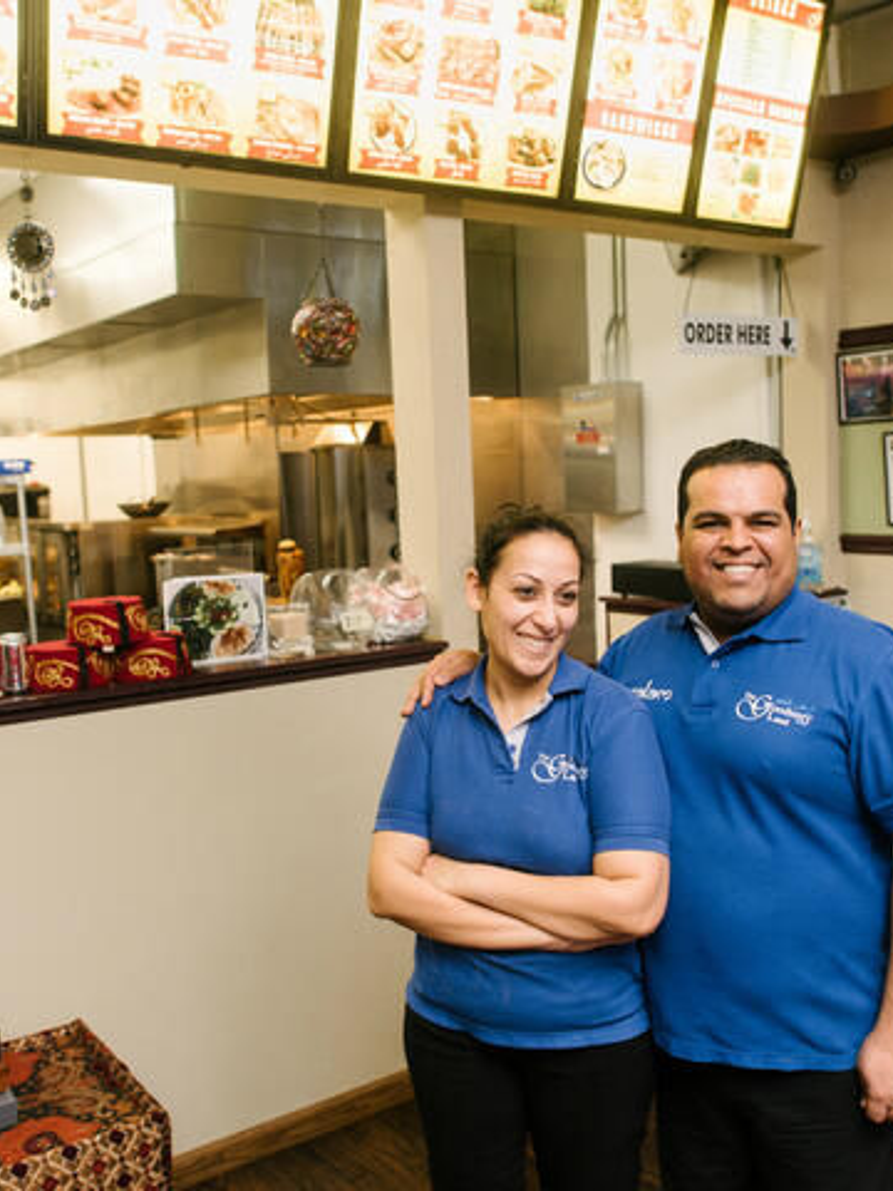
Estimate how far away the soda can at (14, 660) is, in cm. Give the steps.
Edge pixels: (11, 632), (14, 695)
True size ≈ 14.7 cm
Size in pixels = √((14 − 11)² + (695 − 632)²) = 63 px
Focal length ≈ 1180 px
Depth = focal length × true size ÷ size in pixels = 1180 × 14.7 ÷ 63 = 275.3 cm
